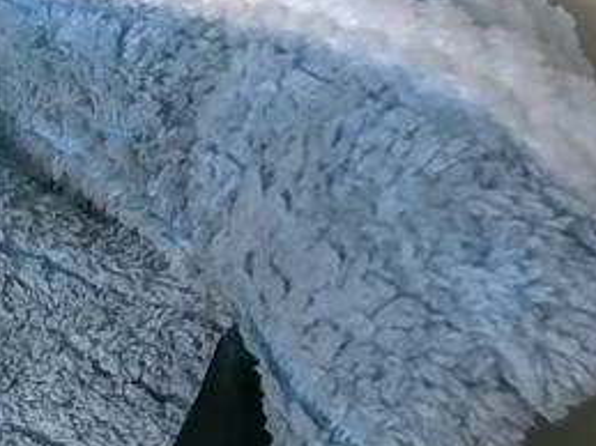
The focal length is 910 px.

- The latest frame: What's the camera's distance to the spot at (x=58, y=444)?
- 12.7 cm
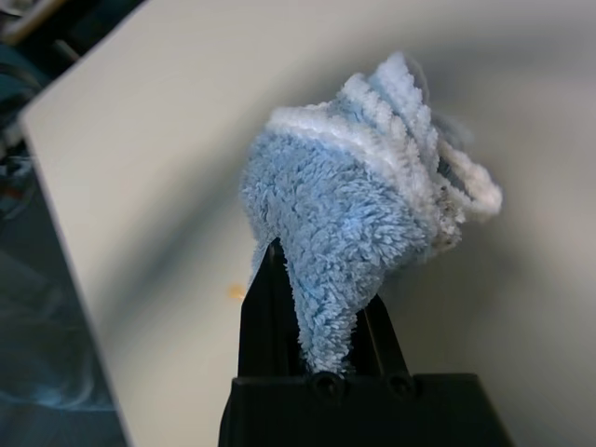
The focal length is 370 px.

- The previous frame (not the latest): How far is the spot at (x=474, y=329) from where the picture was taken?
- 9.1 cm
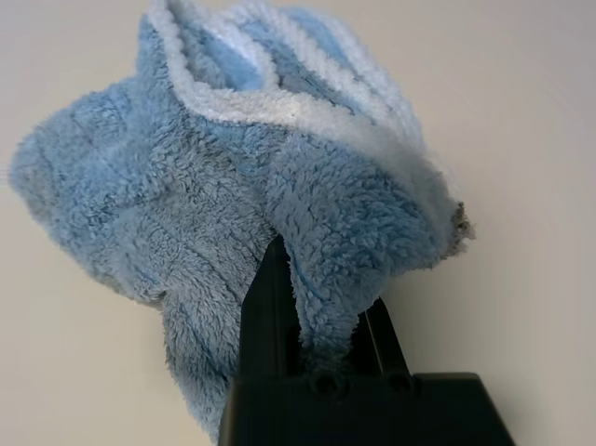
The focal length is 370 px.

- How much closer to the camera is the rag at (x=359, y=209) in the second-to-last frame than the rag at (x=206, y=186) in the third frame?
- 3.0 cm
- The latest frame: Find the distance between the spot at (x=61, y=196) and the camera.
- 12.8 cm
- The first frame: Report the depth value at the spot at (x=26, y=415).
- 12.9 cm
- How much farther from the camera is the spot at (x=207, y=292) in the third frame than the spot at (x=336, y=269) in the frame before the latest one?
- 2.4 cm
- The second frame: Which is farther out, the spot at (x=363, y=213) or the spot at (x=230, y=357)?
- the spot at (x=230, y=357)
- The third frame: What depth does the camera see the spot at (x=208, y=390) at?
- 11.2 cm
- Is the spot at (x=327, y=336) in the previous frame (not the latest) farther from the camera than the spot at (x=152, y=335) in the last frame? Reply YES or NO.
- NO
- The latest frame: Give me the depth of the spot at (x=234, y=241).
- 12.0 cm
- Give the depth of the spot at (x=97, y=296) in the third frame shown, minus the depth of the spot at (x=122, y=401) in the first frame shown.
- 4.3 cm
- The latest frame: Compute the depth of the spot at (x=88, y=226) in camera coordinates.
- 12.6 cm
